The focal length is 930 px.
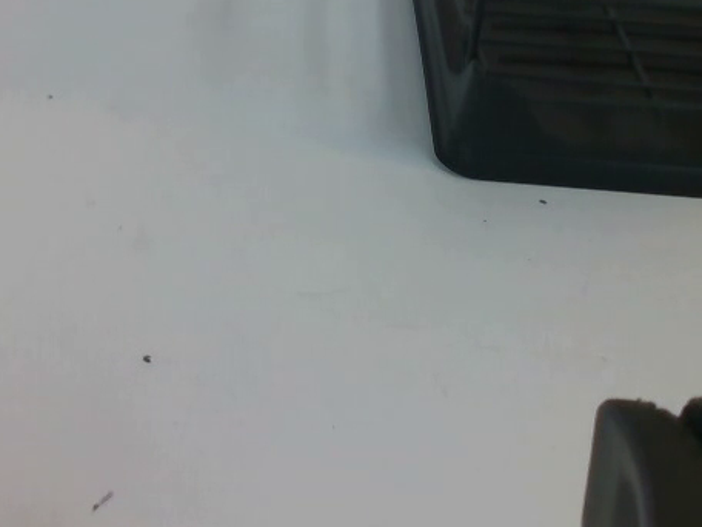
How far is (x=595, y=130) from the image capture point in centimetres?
36.4

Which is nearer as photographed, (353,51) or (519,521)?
(519,521)

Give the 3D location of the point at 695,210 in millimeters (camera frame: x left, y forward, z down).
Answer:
(-134, 372, -21)

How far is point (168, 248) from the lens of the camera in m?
0.340

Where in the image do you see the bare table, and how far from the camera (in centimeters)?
[137,278], 33.0 centimeters

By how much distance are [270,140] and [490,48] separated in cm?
9.8

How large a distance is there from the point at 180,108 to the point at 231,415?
0.545 feet

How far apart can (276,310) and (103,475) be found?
0.081 metres

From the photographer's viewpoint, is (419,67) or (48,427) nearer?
(48,427)

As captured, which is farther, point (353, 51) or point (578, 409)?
point (353, 51)

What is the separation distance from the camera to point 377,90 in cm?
42.4

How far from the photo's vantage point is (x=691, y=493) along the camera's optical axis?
93mm

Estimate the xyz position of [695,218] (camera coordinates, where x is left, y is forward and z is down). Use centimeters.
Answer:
(-13.3, 36.9, -1.8)

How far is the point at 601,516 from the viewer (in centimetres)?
11.2

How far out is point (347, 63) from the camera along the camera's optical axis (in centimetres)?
43.8

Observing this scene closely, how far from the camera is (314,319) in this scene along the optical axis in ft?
1.047

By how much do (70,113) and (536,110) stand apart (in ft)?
0.635

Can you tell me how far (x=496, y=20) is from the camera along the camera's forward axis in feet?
1.406
